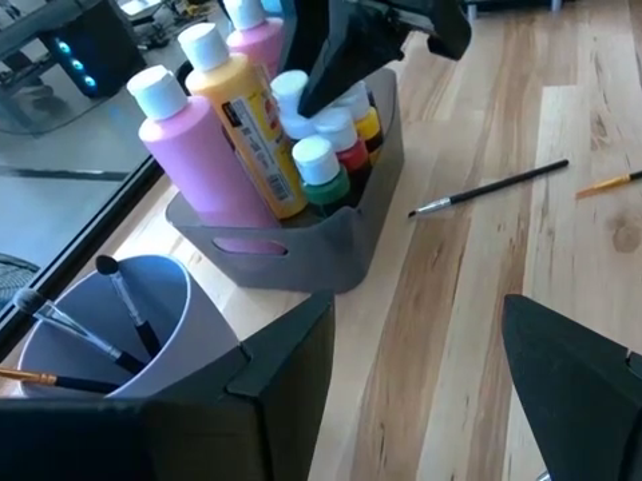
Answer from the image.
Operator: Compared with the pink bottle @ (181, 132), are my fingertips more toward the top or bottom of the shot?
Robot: The fingertips are nearer the bottom of the shot than the pink bottle @ (181, 132).
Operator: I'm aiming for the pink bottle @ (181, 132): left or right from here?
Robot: Left, as far as I can tell.
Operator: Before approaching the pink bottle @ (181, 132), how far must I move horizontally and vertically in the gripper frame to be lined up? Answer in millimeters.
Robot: In the tool frame, pointing the fingers straight at the pink bottle @ (181, 132) calls for a shift of 130 mm to the left and 30 mm up.
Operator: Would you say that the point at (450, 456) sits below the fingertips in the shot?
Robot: Yes.
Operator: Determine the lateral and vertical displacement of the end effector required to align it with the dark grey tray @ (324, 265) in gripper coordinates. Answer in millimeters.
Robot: It's 48 mm to the left and 60 mm down.
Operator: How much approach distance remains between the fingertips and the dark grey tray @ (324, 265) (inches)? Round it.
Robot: It's 7 in.
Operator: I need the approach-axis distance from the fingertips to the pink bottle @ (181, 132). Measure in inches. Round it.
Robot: About 7 in along the axis.
